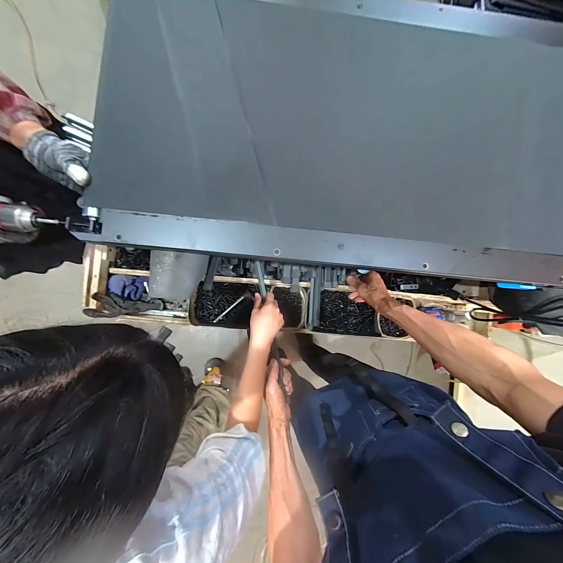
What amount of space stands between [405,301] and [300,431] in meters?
0.477

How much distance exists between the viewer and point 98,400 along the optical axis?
14.8 centimetres

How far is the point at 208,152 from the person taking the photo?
0.392 m

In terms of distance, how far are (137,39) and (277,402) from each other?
0.715m

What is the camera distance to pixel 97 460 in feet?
0.450

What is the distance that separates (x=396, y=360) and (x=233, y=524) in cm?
120.0

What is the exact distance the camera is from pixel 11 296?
1135 millimetres

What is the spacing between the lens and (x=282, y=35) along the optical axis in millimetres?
450

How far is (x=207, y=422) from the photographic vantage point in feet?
2.812

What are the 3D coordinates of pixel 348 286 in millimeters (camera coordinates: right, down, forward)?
(184, 15, 655)

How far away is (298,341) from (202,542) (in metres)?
0.963

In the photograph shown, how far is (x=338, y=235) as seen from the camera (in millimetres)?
394

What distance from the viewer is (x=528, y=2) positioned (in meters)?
0.988

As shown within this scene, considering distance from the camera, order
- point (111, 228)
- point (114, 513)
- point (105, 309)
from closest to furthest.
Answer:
point (114, 513) → point (111, 228) → point (105, 309)

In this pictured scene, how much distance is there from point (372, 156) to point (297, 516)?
0.780 metres

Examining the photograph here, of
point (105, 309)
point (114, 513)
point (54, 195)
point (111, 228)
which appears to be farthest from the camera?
point (105, 309)

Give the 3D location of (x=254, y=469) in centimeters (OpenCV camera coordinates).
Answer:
(-5.0, 34.7, 43.6)

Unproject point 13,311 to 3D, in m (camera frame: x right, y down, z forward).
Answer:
(-1.298, 0.146, 1.145)

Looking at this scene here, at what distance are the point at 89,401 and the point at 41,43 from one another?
1991mm

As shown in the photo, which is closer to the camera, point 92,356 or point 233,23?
point 92,356

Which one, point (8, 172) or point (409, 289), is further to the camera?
point (409, 289)

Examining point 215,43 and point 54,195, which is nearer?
point 215,43

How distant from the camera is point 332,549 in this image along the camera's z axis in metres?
0.242
